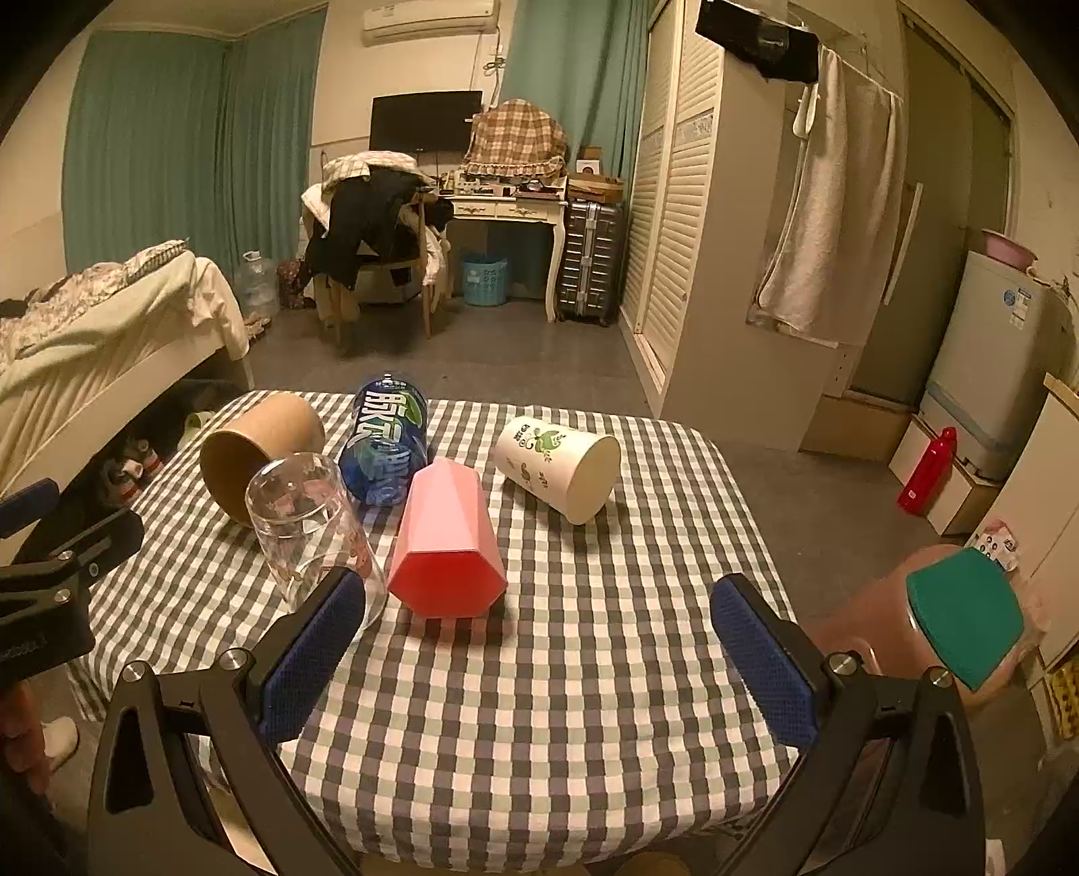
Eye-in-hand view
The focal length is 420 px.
Which side of the white printed paper cup at x=560, y=469, left or right from the camera's view, can a gripper come in from sideways with no risk of bumping the blue plastic bottle at x=385, y=439? Answer: right
If the arm must stay on the far side of the white printed paper cup at x=560, y=469 from the blue plastic bottle at x=385, y=439, which side of the white printed paper cup at x=560, y=469 should it be on, left or right? Answer: right
